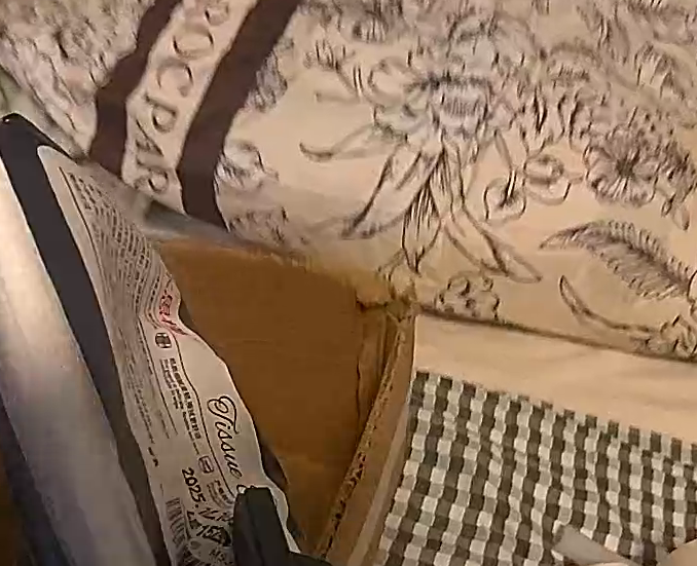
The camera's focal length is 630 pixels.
- For this photo, is point (397, 299) or point (444, 335) closer to the camera?
(A) point (444, 335) (B) point (397, 299)
- (B)
- 82 millimetres — is point (123, 303) closer than that to the camera?
(A) No (B) Yes
- (A)
- Camera-to-point (374, 346) range?
(A) 100 millimetres (B) 327 millimetres (C) 181 millimetres
- (B)
